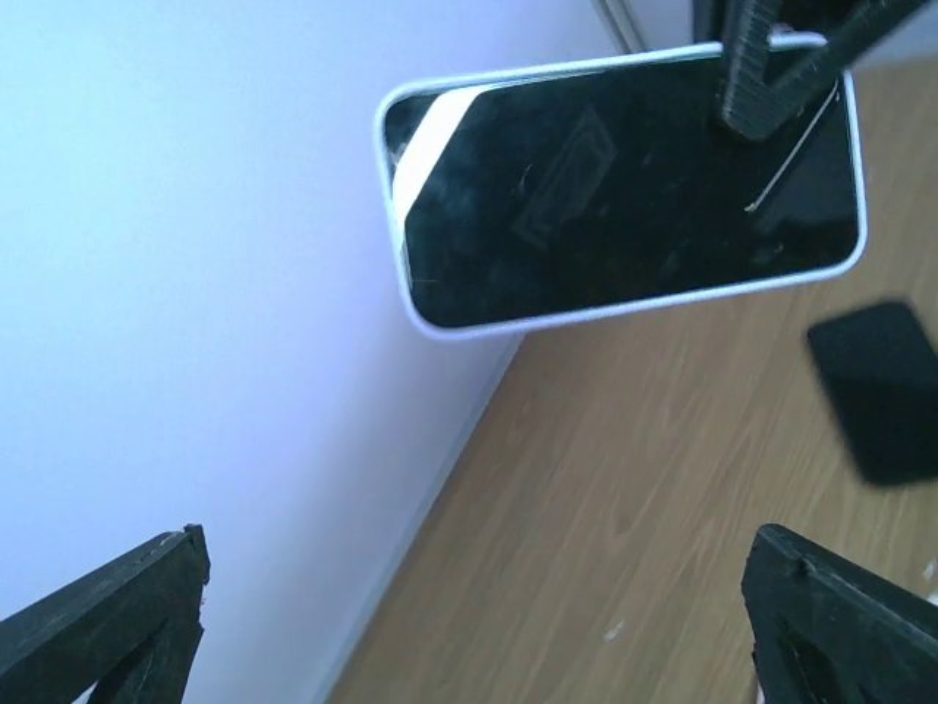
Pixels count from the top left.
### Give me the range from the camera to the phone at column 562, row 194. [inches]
6.8 inches

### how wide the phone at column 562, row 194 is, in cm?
7.5 centimeters

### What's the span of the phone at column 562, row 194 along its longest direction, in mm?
147 millimeters

